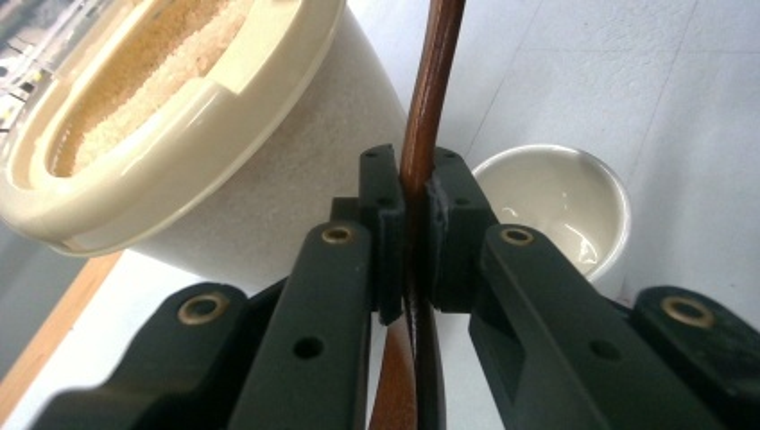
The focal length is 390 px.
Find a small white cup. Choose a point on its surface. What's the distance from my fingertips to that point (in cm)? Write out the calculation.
Where the fingertips would meet: pixel (397, 198), depth ≈ 10.8 cm
Small white cup: pixel (554, 192), depth ≈ 16.3 cm
Ahead = object depth - fingertip depth = 16.3 - 10.8 = 5.5 cm
Right of the fingertips ≈ 6.9 cm
Down from the fingertips ≈ -0.5 cm
Distance = sqrt(ahead^2 + right^2 + down^2) = sqrt(5.5^2 + 6.9^2 + (-0.5)^2) = 8.8 cm
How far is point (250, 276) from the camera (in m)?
0.20
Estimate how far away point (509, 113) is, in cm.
25.1
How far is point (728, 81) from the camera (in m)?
0.20
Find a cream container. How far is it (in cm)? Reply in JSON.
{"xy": [210, 190], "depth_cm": 13.3}
